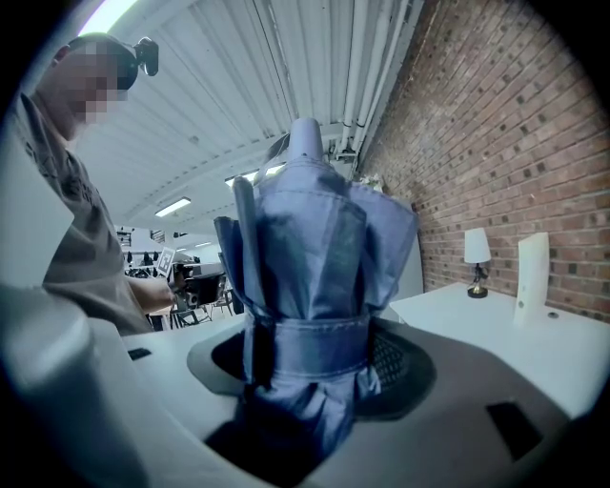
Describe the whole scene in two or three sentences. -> A folded blue umbrella stands upright in the middle of the view, close to the camera, with white table surfaces around it. On the left, a person in a dark top wears a device on their head, and on the right a small lamp with a white shade sits in front of a brick wall. The room has a white ribbed ceiling with strip lights, and there are chairs and other items in the background.
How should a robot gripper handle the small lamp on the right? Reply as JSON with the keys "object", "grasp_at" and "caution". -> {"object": "small lamp with a white shade", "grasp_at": "the dark stem or base below the shade", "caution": "keep it upright and avoid squeezing or knocking the shade"}
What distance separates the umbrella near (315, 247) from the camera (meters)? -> 0.073
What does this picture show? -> A wide-angle view of a folded blue fabric umbrella standing upright in a brick-walled room, with a person on the left and a small lamp on the right.
